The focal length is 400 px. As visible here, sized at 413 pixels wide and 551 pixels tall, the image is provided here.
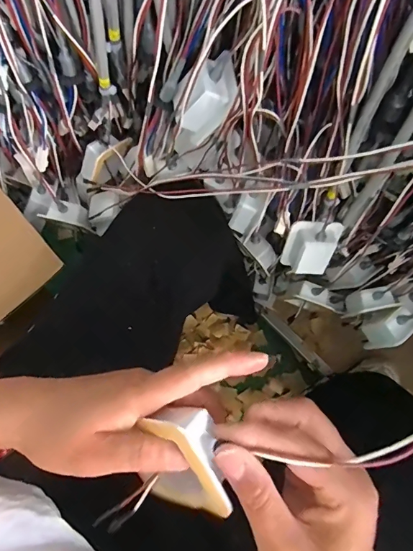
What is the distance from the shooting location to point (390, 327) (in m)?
0.512

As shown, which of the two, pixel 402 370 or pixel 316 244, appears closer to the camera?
pixel 316 244

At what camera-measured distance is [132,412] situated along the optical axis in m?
0.228

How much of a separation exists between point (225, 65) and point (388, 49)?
14.2 cm

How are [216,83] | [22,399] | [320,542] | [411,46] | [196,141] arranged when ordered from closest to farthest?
[320,542] → [22,399] → [411,46] → [216,83] → [196,141]

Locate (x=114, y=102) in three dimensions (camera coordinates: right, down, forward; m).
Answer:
(-0.109, -0.204, 0.475)

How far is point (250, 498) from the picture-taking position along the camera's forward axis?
208 mm

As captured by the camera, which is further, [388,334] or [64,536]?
[388,334]

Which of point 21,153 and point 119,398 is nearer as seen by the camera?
point 119,398

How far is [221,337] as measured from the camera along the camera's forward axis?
3.300ft

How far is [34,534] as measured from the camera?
252 mm

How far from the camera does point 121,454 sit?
217 mm

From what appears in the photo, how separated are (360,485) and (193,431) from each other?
0.299ft

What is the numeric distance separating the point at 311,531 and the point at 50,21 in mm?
452

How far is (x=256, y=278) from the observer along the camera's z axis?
0.702 meters

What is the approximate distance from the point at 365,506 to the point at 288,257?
349 mm

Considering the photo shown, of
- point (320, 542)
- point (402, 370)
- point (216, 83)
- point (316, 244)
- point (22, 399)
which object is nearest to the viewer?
point (320, 542)

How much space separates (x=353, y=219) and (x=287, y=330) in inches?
18.73

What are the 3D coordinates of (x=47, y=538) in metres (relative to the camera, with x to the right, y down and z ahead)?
(-0.101, 0.168, 0.256)

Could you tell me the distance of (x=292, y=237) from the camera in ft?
1.632

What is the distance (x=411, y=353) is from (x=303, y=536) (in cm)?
72.2

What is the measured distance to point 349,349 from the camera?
879 millimetres

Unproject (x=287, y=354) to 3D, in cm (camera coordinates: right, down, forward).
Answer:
(20.1, 19.7, 99.9)
